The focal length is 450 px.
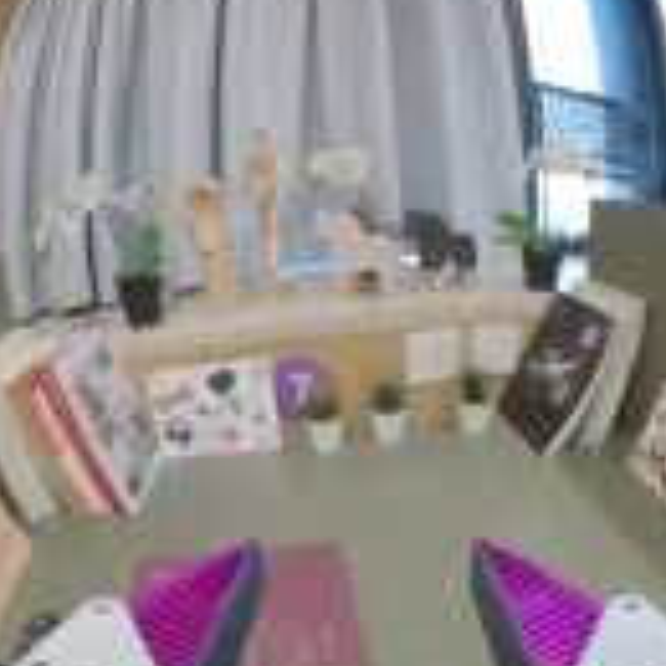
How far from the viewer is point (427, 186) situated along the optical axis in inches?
41.40

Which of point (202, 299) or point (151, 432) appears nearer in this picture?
point (151, 432)

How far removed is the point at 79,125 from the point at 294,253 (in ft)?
2.07

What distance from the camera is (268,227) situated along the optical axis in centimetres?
81.0

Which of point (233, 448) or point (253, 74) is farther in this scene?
point (253, 74)

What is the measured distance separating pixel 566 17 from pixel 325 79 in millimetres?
985

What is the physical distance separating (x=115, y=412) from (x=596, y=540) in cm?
69.8

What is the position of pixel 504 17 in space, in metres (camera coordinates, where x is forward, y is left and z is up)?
(1.003, -0.482, 0.954)

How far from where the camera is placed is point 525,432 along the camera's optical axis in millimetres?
691

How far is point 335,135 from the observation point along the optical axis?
101.1cm

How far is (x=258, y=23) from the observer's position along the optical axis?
902mm

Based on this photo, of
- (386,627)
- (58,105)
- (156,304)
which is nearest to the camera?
(386,627)

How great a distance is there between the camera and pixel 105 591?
42.8 centimetres

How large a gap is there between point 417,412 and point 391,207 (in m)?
0.49

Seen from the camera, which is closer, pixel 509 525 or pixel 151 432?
pixel 509 525

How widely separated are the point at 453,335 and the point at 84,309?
843mm

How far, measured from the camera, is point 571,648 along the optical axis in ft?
0.24

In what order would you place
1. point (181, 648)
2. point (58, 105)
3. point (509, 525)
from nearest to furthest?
point (181, 648) → point (509, 525) → point (58, 105)

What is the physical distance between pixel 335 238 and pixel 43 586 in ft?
2.37

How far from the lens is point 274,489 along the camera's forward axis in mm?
626

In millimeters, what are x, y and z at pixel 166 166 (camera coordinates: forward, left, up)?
(922, 380, 383)

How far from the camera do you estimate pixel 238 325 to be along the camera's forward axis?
2.310 feet

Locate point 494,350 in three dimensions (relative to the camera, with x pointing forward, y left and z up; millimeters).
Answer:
(758, -284, -28)
